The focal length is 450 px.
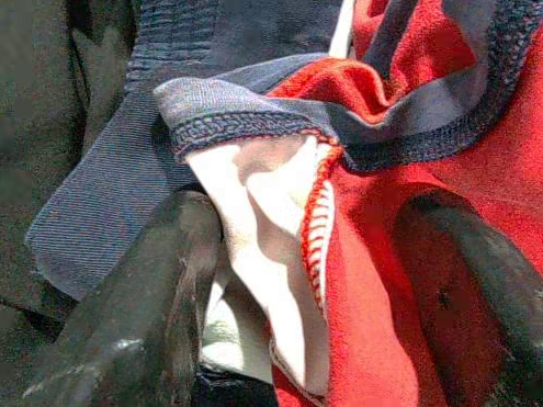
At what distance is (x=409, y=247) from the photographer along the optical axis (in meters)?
0.093

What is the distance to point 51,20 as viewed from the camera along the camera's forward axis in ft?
0.442

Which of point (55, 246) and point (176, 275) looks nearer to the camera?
point (176, 275)

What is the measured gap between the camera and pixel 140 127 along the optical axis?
0.109m

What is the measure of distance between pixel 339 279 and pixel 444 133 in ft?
0.120

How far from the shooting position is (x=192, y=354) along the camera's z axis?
0.241 ft

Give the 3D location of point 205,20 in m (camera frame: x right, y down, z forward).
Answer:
(-0.021, -0.057, 0.138)

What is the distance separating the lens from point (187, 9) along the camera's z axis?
0.139m

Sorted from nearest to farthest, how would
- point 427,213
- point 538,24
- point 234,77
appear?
1. point 538,24
2. point 427,213
3. point 234,77

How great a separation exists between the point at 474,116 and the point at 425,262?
29 millimetres

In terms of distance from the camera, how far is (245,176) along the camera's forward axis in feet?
0.301

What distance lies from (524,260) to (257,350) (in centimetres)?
5.8

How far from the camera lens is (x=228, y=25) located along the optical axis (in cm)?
13.6

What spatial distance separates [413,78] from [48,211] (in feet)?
0.294

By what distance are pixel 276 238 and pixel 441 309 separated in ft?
0.110

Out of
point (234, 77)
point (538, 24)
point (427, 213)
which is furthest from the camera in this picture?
point (234, 77)

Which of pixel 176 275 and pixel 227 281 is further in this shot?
pixel 227 281

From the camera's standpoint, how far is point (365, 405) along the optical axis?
0.075 metres

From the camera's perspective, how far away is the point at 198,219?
0.269 ft

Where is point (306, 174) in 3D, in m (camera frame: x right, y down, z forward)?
(0.007, -0.006, 0.093)

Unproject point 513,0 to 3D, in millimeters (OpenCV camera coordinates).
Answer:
(36, -30, 64)

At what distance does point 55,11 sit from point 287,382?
0.415ft

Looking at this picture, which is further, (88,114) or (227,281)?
(88,114)
